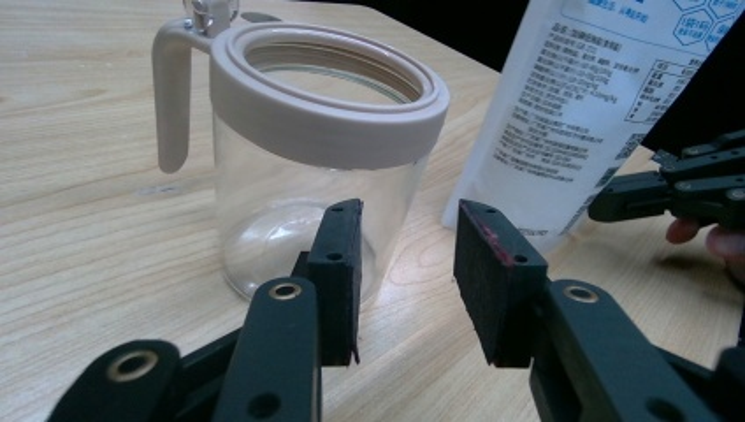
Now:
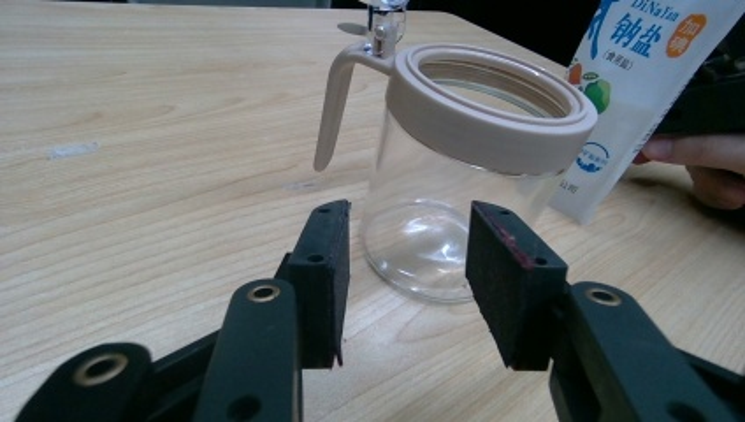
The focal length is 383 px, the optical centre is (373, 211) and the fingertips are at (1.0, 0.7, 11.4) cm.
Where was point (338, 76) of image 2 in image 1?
[163, 58]
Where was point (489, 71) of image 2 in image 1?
[342, 54]
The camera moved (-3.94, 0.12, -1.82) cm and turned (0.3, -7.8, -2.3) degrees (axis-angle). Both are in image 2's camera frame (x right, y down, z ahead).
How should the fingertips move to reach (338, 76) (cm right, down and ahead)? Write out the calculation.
Match in image 1: (163, 58)
Lens distortion: small
Corrected for the turn = (163, 58) rotated by (-0.3, 7.8, 2.3) degrees = (233, 63)
Parallax in x = 233 - 338 = -105 px
Pixels from centre = 233 - 373 = -140 px
Depth = (focal length * move right - pixels from centre * move ahead) / parallax = (383 * (-3.94) - (-140) * (-1.82)) / (-105) = (-1509.02 - 254.8) / (-105) = -1763.82 / (-105) = 16.8 cm
Right of the camera = (x - centre x) * depth / focal length = (338 - 373) * 16.8 / 383 = -1.5 cm
Down from the camera = (y - centre y) * depth / focal length = (76 - 211) * 16.8 / 383 = -5.9 cm
From the fingertips = (right, down, depth) - fingertips = (-1.5, -5.9, 16.8) - (1.0, 0.7, 11.4) = (-2.5, -6.6, 5.4) cm
Between the fingers? no
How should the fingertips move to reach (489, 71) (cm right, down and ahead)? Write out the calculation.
Match in image 1: (342, 54)
Lens distortion: small
Corrected for the turn = (342, 54) rotated by (-0.3, 7.8, 2.3) degrees = (400, 56)
Parallax in x = 400 - 489 = -89 px
Pixels from centre = 400 - 373 = 27 px
Depth = (focal length * move right - pixels from centre * move ahead) / parallax = (383 * (-3.94) - 27 * (-1.82)) / (-89) = (-1509.02 - (-49.14)) / (-89) = -1459.88 / (-89) = 16.4 cm
Right of the camera = (x - centre x) * depth / focal length = (489 - 373) * 16.4 / 383 = 5.0 cm
Down from the camera = (y - centre y) * depth / focal length = (71 - 211) * 16.4 / 383 = -6.0 cm
From the fingertips = (right, down, depth) - fingertips = (5.0, -6.0, 16.4) - (1.0, 0.7, 11.4) = (4.0, -6.7, 5.0) cm
Between the fingers? no
